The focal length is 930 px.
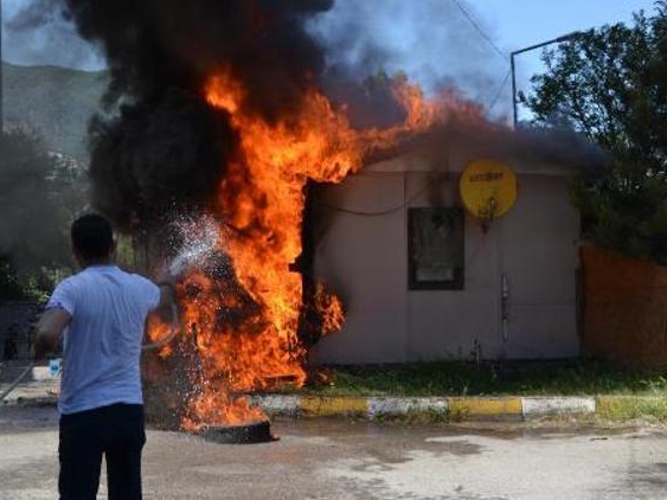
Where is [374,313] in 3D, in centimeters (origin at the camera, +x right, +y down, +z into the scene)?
(51, 78, 1151)

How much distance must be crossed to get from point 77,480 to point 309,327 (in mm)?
7496

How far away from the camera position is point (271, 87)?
429 inches

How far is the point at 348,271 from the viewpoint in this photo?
1148cm

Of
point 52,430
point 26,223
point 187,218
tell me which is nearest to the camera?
point 52,430

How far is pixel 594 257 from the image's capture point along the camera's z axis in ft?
38.5

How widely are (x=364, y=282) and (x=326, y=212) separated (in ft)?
3.21

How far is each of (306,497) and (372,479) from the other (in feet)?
2.19

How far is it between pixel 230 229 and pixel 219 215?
0.67ft

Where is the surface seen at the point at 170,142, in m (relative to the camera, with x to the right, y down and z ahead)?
(-1.77, -1.16, 10.19)

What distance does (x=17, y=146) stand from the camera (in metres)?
15.4

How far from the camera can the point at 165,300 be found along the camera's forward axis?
4.94 meters

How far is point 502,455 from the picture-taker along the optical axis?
718cm

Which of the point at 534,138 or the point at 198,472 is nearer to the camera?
the point at 198,472

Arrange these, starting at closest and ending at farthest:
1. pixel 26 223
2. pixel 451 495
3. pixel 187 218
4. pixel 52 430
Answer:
pixel 451 495
pixel 52 430
pixel 187 218
pixel 26 223

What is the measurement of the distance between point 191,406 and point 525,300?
4.99 m

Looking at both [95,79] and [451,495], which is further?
[95,79]

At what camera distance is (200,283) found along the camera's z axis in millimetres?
9919

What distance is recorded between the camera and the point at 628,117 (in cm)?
1086

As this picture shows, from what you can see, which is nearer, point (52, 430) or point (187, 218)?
point (52, 430)

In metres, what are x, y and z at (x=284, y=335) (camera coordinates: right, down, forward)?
(-0.55, 0.98, 10.66)

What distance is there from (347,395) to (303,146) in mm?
3077

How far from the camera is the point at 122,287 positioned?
3863 mm
